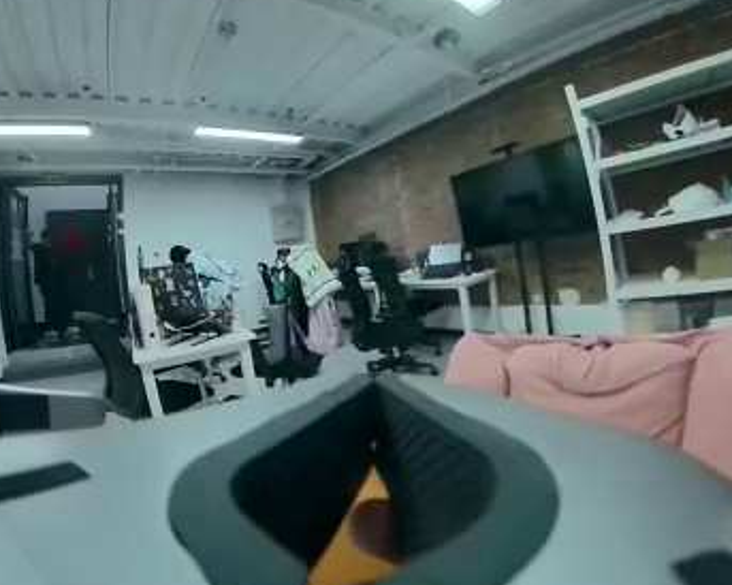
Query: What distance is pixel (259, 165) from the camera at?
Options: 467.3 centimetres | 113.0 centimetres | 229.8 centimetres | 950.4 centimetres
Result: 467.3 centimetres
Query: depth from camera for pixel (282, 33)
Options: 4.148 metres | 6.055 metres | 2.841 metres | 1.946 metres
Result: 1.946 metres
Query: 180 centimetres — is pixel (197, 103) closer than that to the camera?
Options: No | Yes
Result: No
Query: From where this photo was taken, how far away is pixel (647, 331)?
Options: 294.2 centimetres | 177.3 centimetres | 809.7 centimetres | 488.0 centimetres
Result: 177.3 centimetres
